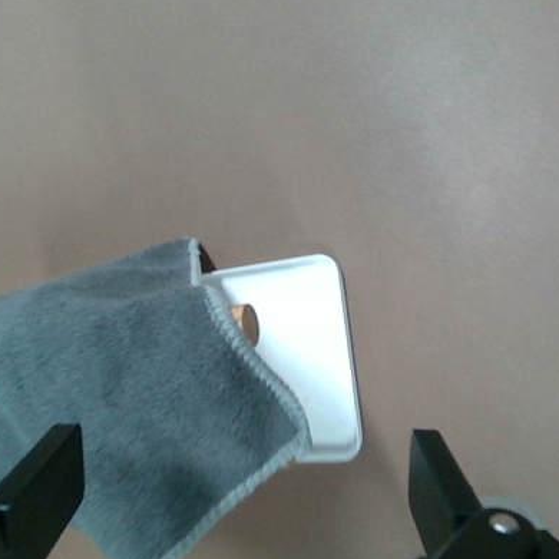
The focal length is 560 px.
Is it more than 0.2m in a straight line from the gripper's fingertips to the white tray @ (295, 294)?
No
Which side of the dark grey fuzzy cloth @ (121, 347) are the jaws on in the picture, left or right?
Right
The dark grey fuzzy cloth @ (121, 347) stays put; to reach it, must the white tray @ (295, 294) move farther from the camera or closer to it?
Closer
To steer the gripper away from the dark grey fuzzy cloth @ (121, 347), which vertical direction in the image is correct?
Down
